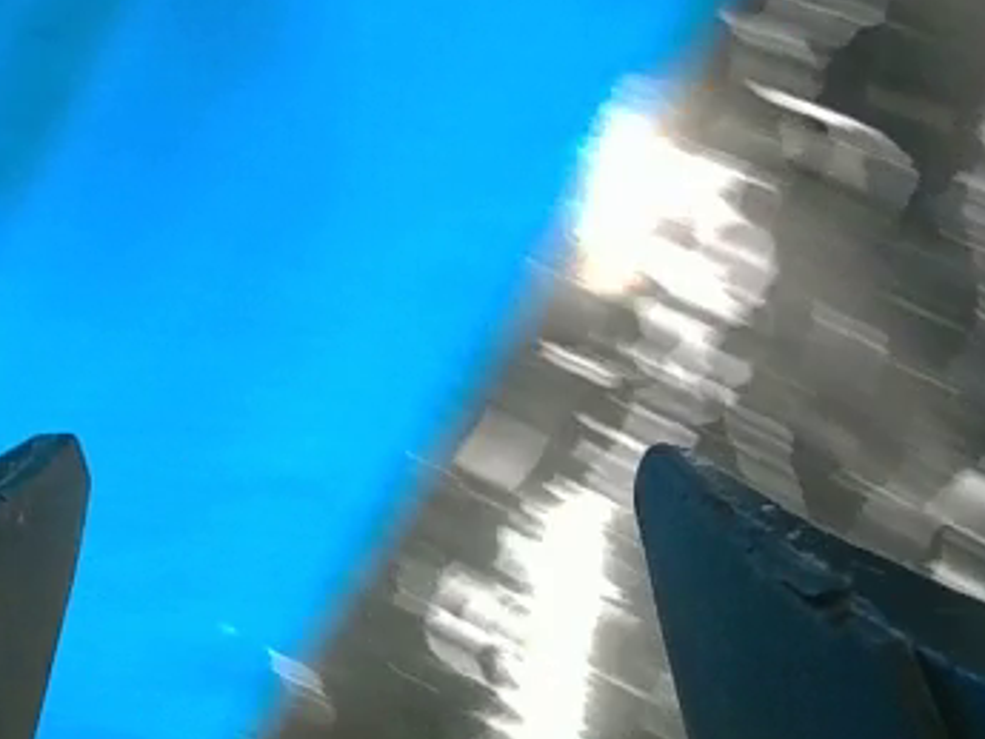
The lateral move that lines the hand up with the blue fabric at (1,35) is seven centimetres left.
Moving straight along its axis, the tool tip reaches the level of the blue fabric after nine centimetres.
